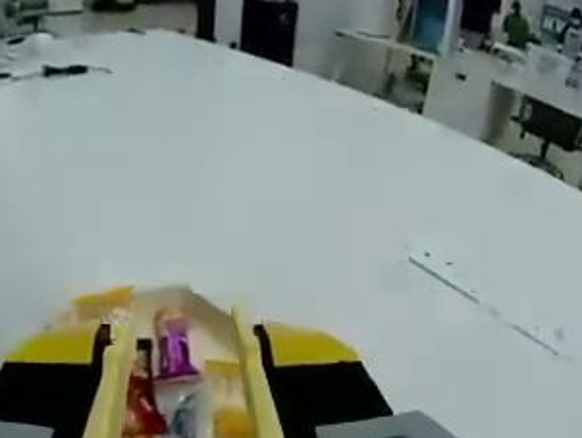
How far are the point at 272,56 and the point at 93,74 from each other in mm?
1904

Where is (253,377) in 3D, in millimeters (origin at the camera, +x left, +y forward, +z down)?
(7, 86, 35)

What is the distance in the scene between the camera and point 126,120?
2.565ft

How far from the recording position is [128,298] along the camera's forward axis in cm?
35.7

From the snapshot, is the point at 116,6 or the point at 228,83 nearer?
the point at 228,83

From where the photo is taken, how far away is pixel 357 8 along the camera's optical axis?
98.44 inches

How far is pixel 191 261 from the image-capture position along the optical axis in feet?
1.547

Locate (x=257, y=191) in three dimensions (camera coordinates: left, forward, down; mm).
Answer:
(52, 628, -42)

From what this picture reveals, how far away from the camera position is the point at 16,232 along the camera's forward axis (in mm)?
432

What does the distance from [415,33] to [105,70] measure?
1990mm

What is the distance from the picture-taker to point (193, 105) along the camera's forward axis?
36.13 inches

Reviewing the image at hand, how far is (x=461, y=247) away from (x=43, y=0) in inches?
256.93

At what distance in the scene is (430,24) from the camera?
7.158 ft

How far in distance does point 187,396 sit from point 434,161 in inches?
28.15

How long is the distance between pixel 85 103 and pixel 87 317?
675mm

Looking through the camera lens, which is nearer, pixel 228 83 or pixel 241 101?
pixel 241 101

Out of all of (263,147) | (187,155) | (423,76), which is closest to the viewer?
(187,155)

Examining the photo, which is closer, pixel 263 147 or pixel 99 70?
pixel 263 147

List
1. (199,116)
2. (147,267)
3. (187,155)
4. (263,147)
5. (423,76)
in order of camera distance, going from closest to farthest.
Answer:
(147,267), (187,155), (263,147), (199,116), (423,76)

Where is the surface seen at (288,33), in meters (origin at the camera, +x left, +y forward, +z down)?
(-0.022, 2.683, -1.294)

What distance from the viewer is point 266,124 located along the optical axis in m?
0.877

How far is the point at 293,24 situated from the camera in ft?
8.782

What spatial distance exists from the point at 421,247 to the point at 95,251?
1.438 feet
